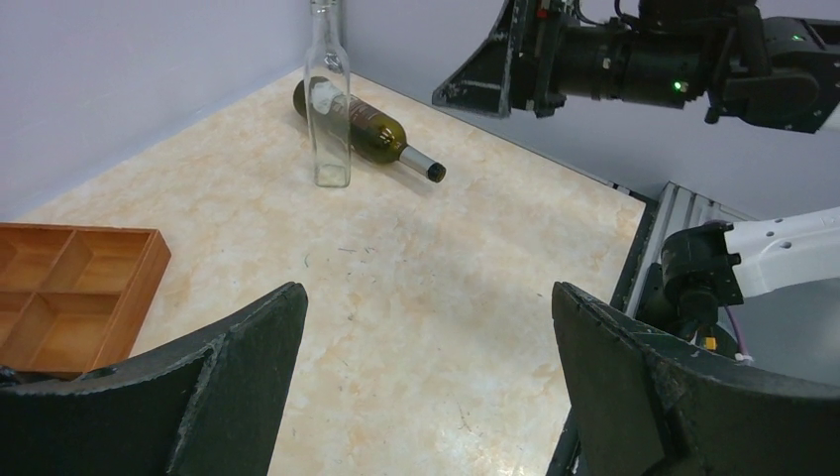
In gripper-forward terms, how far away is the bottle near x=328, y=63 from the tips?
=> Around 41.2 cm
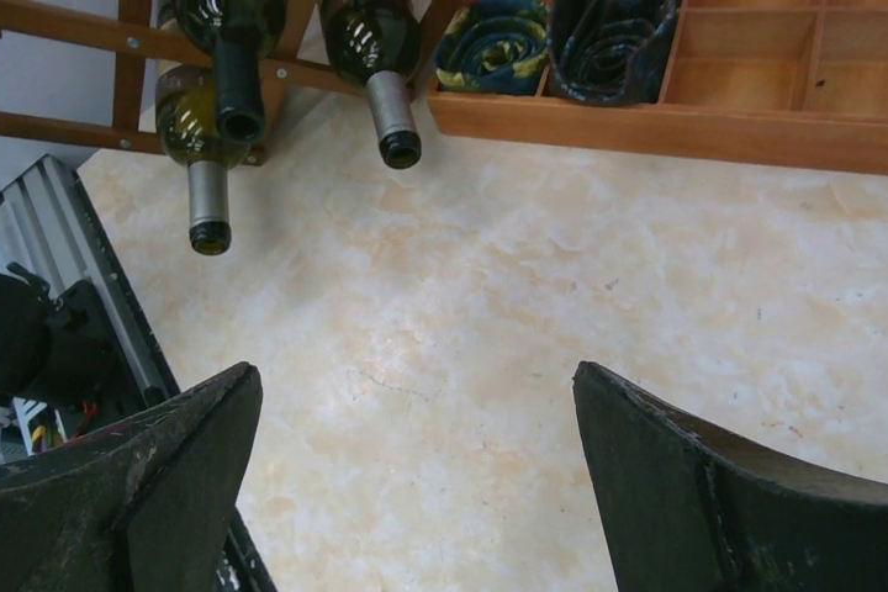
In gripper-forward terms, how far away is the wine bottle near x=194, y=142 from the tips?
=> Around 27.1 cm
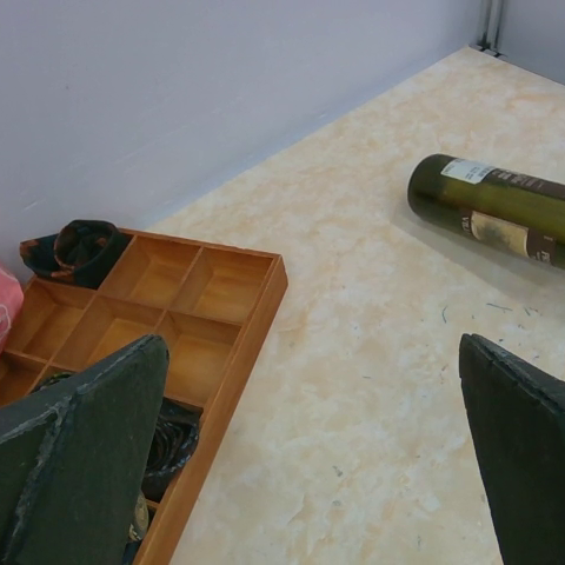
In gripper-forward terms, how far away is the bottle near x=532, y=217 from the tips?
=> Around 26.5 cm
